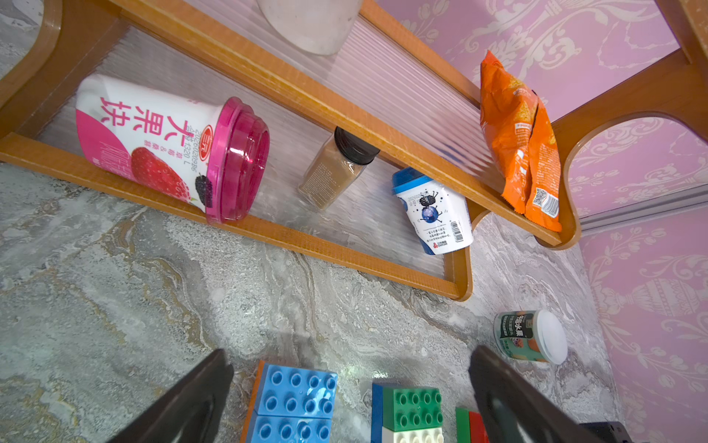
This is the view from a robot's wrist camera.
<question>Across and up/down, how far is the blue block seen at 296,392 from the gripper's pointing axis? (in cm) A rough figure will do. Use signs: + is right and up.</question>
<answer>[-5, -12]</answer>
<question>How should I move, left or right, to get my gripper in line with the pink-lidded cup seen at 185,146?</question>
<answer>left</answer>
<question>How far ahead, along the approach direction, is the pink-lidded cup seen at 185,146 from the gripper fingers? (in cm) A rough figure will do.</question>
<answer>11</answer>
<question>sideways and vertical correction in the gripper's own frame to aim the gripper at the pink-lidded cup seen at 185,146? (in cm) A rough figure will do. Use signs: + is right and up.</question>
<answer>[-12, 5]</answer>
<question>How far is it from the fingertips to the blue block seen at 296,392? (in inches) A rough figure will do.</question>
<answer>6</answer>
